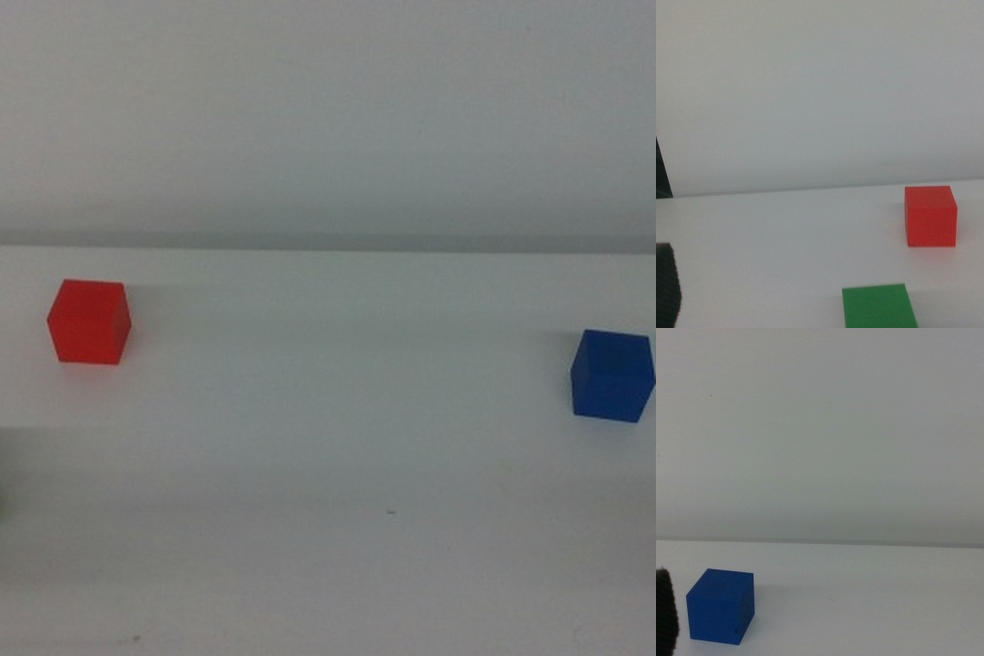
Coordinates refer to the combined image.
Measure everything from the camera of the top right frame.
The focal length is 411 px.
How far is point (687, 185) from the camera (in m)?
0.641
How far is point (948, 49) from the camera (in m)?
0.549
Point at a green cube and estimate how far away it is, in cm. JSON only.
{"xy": [877, 306], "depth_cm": 30.3}
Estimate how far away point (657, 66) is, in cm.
56.6
